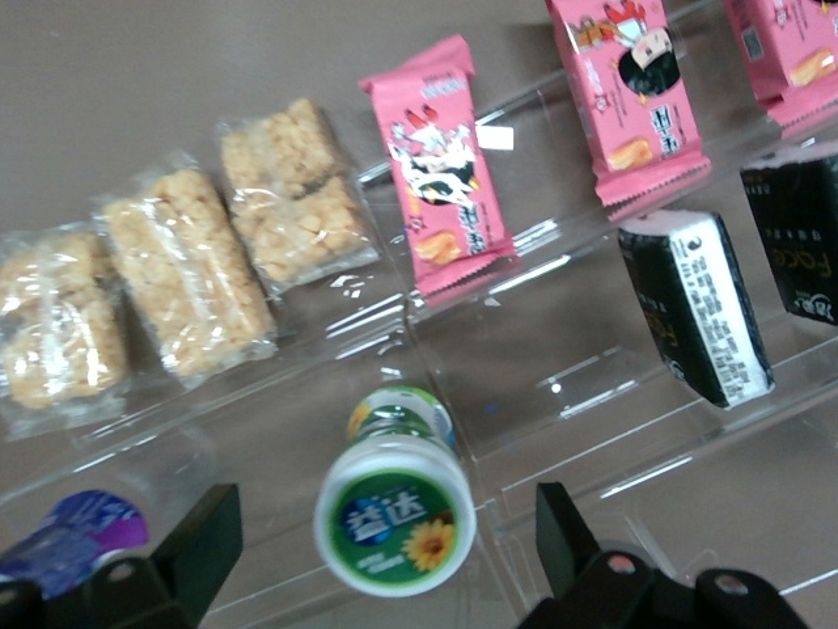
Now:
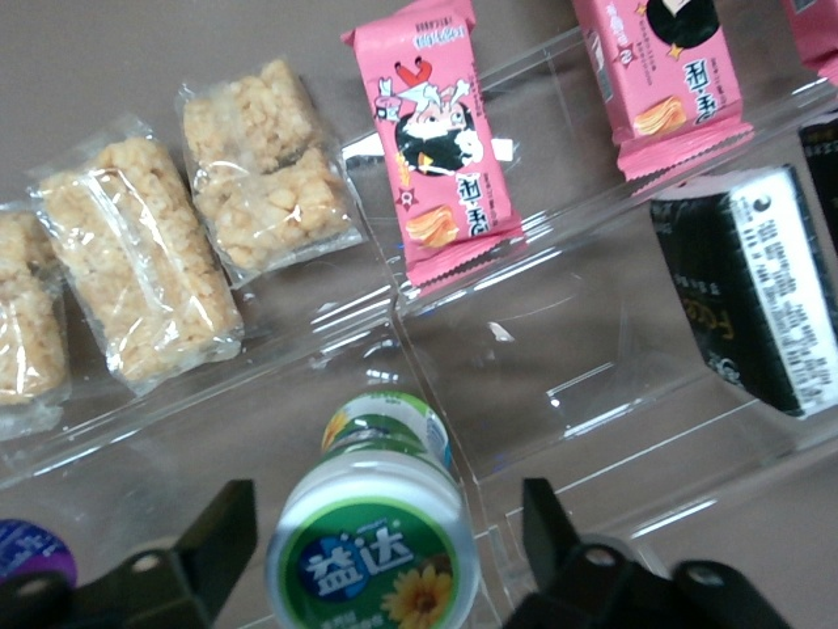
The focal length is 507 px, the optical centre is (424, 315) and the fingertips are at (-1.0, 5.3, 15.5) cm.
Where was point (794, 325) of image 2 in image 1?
[720, 337]
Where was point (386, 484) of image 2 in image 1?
[405, 460]
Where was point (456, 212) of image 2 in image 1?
[457, 235]
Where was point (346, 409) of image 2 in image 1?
[368, 401]
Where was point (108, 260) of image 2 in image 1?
[161, 273]
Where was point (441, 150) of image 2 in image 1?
[445, 183]
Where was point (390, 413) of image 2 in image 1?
[405, 404]
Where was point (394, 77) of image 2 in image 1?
[405, 122]
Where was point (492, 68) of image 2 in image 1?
[490, 104]
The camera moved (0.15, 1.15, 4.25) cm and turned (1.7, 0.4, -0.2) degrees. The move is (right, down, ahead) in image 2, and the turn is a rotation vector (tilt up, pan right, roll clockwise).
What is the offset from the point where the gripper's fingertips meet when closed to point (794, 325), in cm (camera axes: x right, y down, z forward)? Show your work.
Same point in image 1: (720, 337)
Lens distortion: small
With the camera's turn undone = (720, 337) rotated by (-1.7, -0.4, 0.2) degrees = (716, 353)
Shift in x = 716 - 794 = -78 px
Pixels from centre = 716 - 424 = 292 px
Depth = (focal length * move right - pixels from centre * move ahead) / shift = (507 * 0.15 - 292 * 4.25) / (-78) = (76.05 - 1241) / (-78) = -1164.95 / (-78) = 14.9 cm
Right of the camera = (x - centre x) * depth / focal length = (794 - 424) * 14.9 / 507 = 10.9 cm
Down from the camera = (y - centre y) * depth / focal length = (325 - 315) * 14.9 / 507 = 0.3 cm
From the fingertips = (right, down, depth) - fingertips = (10.9, 0.3, 14.9) - (-1.0, 5.3, 15.5) = (11.9, -5.0, -0.6) cm
Is that point where the fingertips would close? no
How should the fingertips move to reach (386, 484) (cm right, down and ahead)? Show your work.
Same point in image 1: (405, 460)
Lens distortion: small
With the camera's turn undone = (405, 460) rotated by (-1.7, -0.4, 0.2) degrees = (401, 476)
Shift in x = 401 - 386 = 15 px
Pixels from centre = 401 - 424 = -23 px
Depth = (focal length * move right - pixels from centre * move ahead) / shift = (507 * 0.15 - (-23) * 4.25) / 15 = (76.05 - (-97.75)) / 15 = 173.8 / 15 = 11.6 cm
Right of the camera = (x - centre x) * depth / focal length = (386 - 424) * 11.6 / 507 = -0.9 cm
Down from the camera = (y - centre y) * depth / focal length = (484 - 315) * 11.6 / 507 = 3.9 cm
From the fingertips = (right, down, depth) - fingertips = (-0.9, 3.9, 11.6) - (-1.0, 5.3, 15.5) = (0.1, -1.4, -3.9) cm
Is that point where the fingertips would close? no
